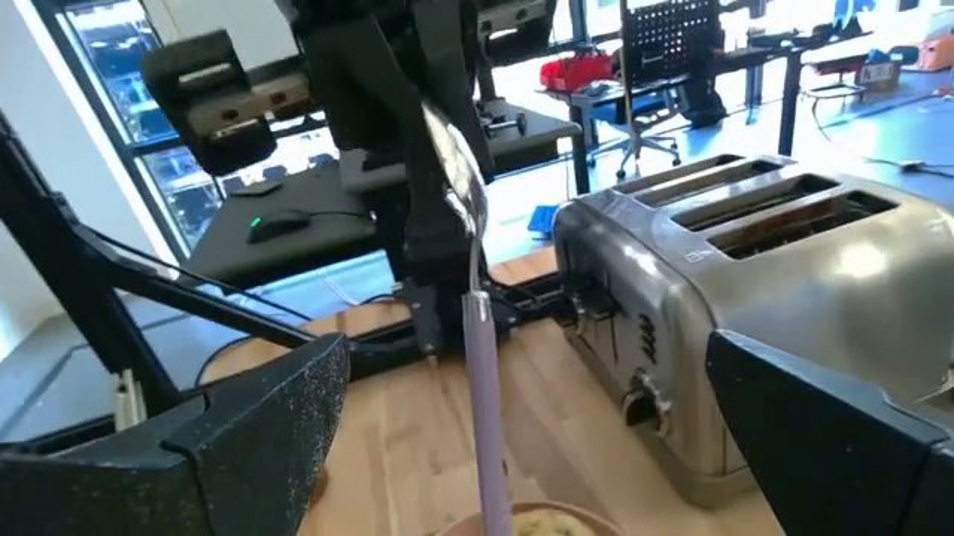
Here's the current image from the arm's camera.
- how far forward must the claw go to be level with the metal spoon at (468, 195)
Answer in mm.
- 84 mm
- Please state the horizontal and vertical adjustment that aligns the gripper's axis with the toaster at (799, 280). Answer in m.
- 0.202 m to the right, then 0.066 m down
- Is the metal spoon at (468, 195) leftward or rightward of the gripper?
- Left
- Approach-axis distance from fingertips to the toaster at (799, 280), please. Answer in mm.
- 206 mm
